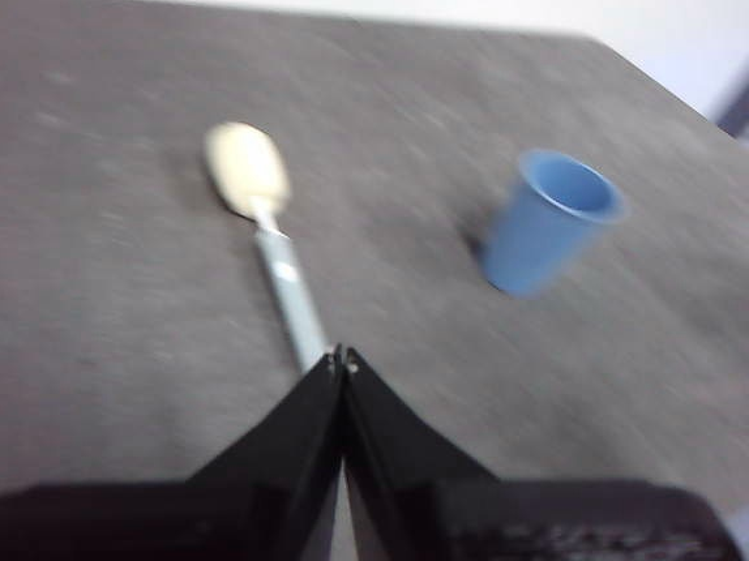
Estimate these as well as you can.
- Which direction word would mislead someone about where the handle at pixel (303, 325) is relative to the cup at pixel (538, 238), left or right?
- Right
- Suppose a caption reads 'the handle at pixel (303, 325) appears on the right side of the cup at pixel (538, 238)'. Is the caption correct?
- No
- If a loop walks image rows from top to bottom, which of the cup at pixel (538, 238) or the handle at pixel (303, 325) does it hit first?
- The cup
